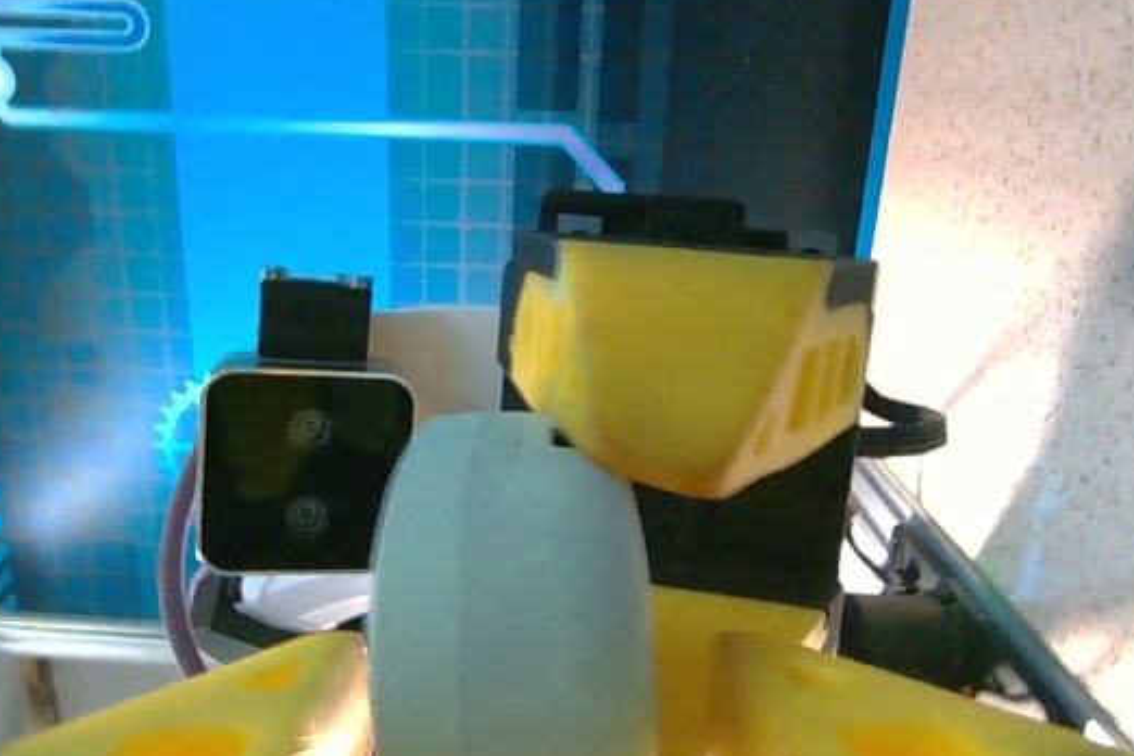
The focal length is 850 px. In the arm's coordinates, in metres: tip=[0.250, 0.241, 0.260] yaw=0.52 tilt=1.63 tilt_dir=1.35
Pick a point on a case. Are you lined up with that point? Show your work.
Case: at (513, 635)
Where the gripper would land if lowered vertically: right of the image
Error right in the image ~ 0.005 m, ignoring height (the point only appears left of the landing spot because of the viewpoint)
Error up in the image ~ -0.021 m
Image right, in the arm's axes = (cos(yaw), sin(yaw)) = (cos(0.52), sin(0.52)) = (0.868, 0.497)
Image up, in the arm's axes = (-sin(yaw), cos(yaw)) = (-0.497, 0.868)
Move = error right * image right + error up * image up = 0.005 * (0.868, 0.497) + (-0.021) * (-0.497, 0.868) = (0.015, -0.016) m
Target = tip + move = (0.250, 0.241) + (0.015, -0.016) = (0.265, 0.225) m
Distance to move = sqrt(0.015**2 + (-0.016)**2) = 0.022 m
Lined up (within 0.02 m)? 0.022 >= 0.02, so no
